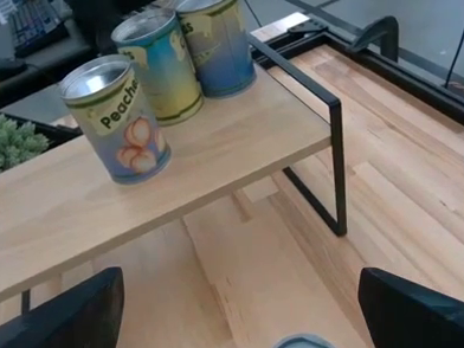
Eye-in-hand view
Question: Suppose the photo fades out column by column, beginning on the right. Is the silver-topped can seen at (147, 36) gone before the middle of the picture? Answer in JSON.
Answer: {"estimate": "no"}

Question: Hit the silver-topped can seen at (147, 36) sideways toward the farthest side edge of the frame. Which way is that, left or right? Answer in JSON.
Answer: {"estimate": "right"}

